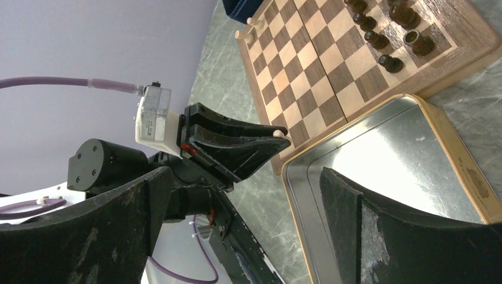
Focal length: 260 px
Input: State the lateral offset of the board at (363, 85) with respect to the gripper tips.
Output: 126 mm right.
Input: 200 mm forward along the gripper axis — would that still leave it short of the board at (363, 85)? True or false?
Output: False.
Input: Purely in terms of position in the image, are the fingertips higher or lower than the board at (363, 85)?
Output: Lower.
